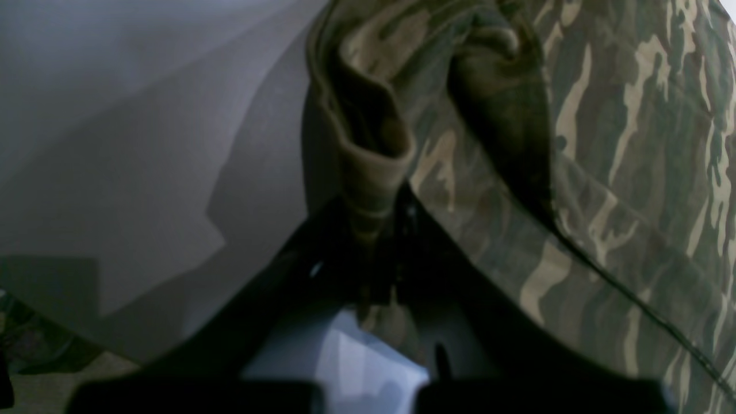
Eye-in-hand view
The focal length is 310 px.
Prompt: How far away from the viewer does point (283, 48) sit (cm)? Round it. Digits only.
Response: 12

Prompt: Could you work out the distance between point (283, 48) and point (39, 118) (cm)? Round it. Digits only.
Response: 8

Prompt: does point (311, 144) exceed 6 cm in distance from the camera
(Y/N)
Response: Y.

